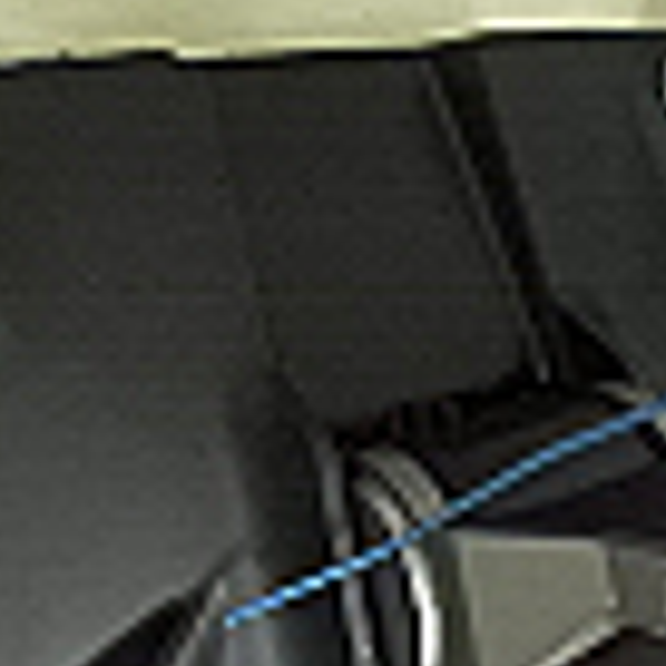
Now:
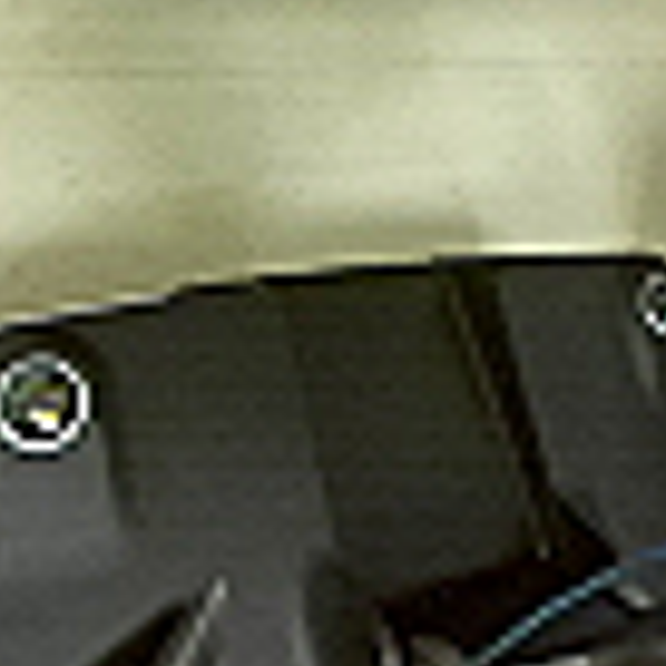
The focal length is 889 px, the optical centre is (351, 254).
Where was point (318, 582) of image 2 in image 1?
[248, 390]
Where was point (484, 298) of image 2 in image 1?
[468, 83]
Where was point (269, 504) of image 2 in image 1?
[184, 300]
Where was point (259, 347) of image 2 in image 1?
[172, 119]
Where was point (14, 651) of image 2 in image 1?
out of view
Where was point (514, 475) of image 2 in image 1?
[504, 285]
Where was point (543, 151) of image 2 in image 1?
out of view
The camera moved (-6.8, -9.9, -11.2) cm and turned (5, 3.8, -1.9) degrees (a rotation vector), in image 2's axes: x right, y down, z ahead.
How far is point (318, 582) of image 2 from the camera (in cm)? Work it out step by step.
Match in image 1: (248, 390)
Lens distortion: small
Without the rotation = (248, 390) rotated by (-5, -3.8, 1.9) degrees = (179, 468)
Disparity in x = 179 - 318 = -139 px
Pixels from centre = 179 - 351 = -172 px
Depth = (focal length * move right - pixels from centre * move ahead) / disparity = (889 * (-6.8) - (-172) * (-11.2)) / (-139) = (-6045.2 - 1926.4) / (-139) = -7971.6 / (-139) = 57.3 cm
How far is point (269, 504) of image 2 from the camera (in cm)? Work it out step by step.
Match in image 1: (184, 300)
Lens distortion: small
Without the rotation = (184, 300) rotated by (-5, -3.8, 1.9) degrees = (118, 373)
Disparity in x = 118 - 269 = -151 px
Pixels from centre = 118 - 351 = -233 px
Depth = (focal length * move right - pixels from centre * move ahead) / disparity = (889 * (-6.8) - (-233) * (-11.2)) / (-151) = (-6045.2 - 2609.6) / (-151) = -8654.8 / (-151) = 57.3 cm
